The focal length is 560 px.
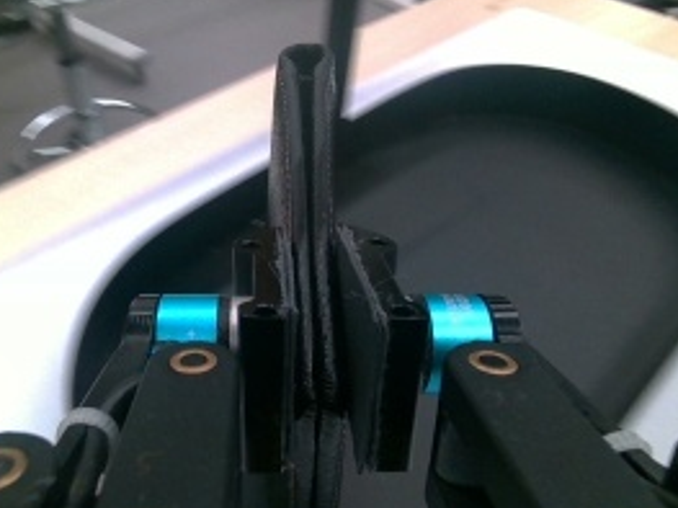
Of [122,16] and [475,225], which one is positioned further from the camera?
[122,16]

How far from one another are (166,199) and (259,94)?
12.9cm

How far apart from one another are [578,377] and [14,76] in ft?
5.650

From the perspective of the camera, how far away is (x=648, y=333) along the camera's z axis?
0.754 feet

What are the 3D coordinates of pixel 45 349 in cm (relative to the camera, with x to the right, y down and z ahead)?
(-11.1, 3.6, 19.7)

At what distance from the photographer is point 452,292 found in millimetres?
235

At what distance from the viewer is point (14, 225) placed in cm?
25.9

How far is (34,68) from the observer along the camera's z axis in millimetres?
1529

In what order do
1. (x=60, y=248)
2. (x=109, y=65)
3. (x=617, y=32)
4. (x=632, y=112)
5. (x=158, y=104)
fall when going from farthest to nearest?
(x=109, y=65) > (x=158, y=104) > (x=617, y=32) > (x=632, y=112) > (x=60, y=248)

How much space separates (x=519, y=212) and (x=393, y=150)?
67 millimetres

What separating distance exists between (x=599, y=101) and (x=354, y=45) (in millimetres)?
156

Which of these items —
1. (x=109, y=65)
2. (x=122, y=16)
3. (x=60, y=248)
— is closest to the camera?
(x=60, y=248)

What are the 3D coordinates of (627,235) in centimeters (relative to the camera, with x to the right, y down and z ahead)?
(12.7, -0.8, 26.9)

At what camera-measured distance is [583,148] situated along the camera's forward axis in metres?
0.309

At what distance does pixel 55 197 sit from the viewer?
27.6cm

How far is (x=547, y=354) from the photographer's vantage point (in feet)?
0.719

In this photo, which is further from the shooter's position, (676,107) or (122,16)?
(122,16)

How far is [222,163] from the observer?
0.940 feet

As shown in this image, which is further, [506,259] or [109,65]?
[109,65]

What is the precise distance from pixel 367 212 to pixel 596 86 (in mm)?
136

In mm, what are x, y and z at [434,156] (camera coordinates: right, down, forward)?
(47, -50, 296)

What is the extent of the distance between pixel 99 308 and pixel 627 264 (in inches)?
8.52

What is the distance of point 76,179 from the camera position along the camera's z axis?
290mm
